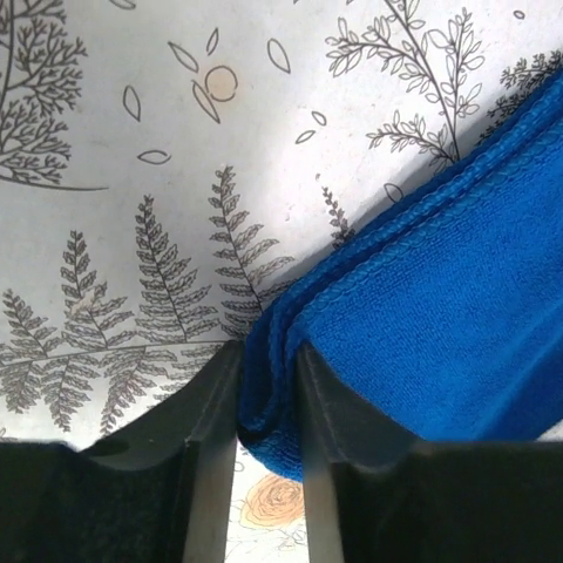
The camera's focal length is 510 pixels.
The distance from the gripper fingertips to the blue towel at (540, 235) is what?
That's about 9.6 centimetres.
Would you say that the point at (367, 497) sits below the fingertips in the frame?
Yes.
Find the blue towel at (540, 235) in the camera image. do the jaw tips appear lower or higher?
The jaw tips are lower in the camera image.
